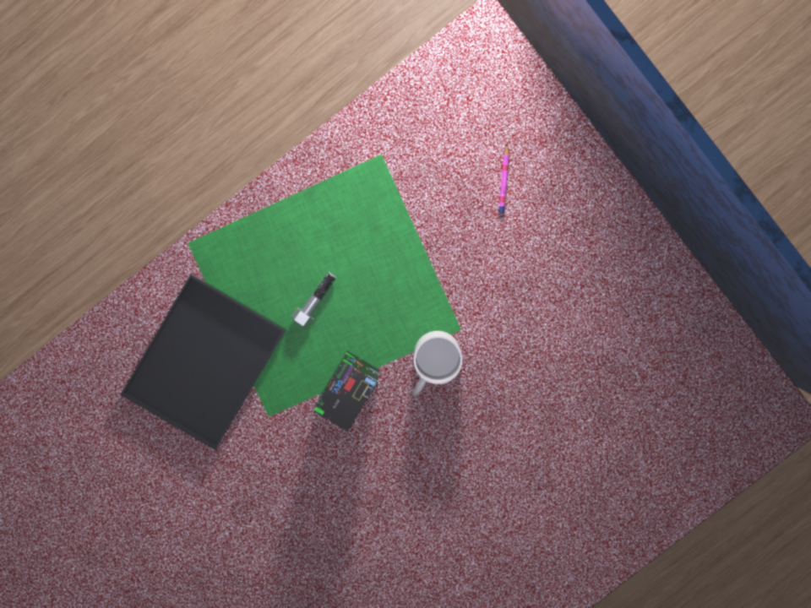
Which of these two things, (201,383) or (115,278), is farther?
(115,278)

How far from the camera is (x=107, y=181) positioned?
11.136 ft

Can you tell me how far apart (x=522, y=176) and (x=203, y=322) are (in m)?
0.593

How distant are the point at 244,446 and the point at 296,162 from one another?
49.1 centimetres

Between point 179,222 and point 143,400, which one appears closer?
point 143,400

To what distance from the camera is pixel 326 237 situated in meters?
2.751

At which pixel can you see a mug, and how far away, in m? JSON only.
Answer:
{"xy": [436, 359], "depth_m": 2.762}

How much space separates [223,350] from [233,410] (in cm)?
10.5

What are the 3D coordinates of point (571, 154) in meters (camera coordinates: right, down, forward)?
(0.279, -0.250, 2.738)

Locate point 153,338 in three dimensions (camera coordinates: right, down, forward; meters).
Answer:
(-0.424, 0.058, 2.742)

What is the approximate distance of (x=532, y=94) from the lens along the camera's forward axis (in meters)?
2.730

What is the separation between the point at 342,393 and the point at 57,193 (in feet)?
3.541

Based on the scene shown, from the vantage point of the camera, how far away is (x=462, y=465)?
2.780 meters

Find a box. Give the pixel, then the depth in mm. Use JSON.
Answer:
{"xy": [347, 391], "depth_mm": 2600}

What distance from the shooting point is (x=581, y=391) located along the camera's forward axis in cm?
276.9

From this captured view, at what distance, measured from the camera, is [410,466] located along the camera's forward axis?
2.781 meters

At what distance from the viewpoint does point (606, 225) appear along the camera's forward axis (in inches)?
108.13

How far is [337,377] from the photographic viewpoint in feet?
8.526
